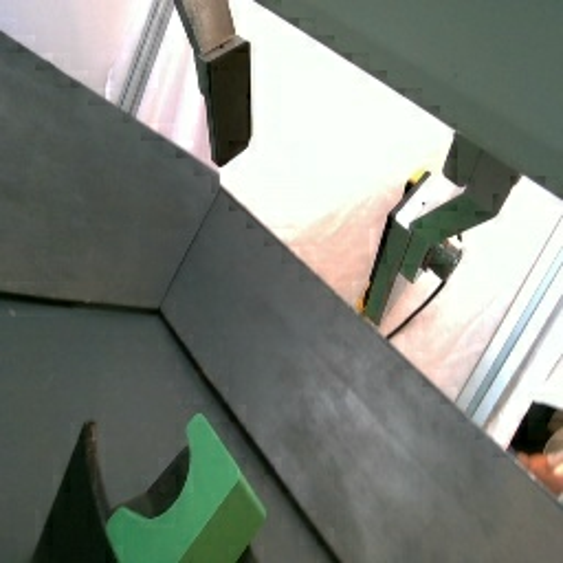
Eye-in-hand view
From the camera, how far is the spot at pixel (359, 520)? 35.1 cm
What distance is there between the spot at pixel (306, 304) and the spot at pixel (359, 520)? 21.9 cm
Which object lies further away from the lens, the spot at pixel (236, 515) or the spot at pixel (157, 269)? the spot at pixel (157, 269)
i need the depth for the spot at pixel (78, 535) 18.0 cm
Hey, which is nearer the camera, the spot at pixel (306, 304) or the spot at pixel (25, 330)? the spot at pixel (25, 330)
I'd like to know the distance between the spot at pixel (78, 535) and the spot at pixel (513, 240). 55.9 cm
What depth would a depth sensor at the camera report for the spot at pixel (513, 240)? 48.7 cm
